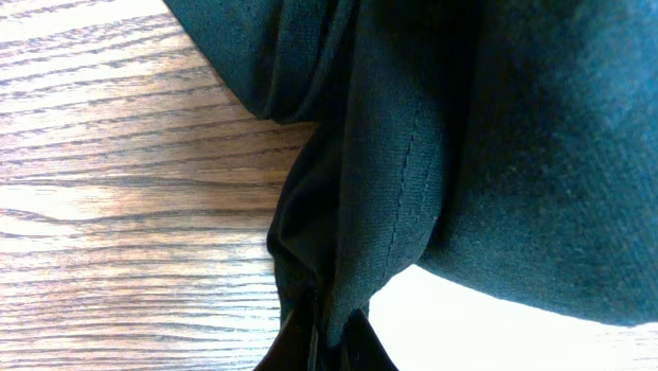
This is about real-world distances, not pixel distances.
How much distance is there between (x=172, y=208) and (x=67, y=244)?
0.038 meters

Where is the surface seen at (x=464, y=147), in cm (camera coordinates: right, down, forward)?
(3.0, -0.8, 7.5)

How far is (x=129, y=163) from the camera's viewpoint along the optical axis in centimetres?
11.0

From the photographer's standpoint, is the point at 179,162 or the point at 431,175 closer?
the point at 431,175

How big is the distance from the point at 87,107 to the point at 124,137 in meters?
0.013

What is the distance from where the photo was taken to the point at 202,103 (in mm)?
107

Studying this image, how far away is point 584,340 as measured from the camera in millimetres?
137

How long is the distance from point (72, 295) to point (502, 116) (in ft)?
0.471

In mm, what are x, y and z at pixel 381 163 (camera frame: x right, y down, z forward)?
(11, -5, 72)

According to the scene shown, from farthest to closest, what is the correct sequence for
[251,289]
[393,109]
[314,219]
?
[251,289], [314,219], [393,109]

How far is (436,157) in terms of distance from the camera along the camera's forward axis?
0.074m

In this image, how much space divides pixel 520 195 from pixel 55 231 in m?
0.138

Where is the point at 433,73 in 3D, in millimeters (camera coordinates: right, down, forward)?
(22, -24, 72)

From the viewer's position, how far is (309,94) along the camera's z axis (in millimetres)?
99

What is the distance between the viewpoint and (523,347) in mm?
136

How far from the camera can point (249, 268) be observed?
0.121m

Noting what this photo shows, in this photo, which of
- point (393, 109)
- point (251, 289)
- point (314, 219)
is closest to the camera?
point (393, 109)

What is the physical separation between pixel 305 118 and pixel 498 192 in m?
0.057

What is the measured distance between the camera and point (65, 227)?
0.113 metres

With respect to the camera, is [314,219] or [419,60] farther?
[314,219]

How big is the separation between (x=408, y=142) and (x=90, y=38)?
9.7 centimetres

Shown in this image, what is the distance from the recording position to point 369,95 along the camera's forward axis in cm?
7.4

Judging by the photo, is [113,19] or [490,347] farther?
[490,347]
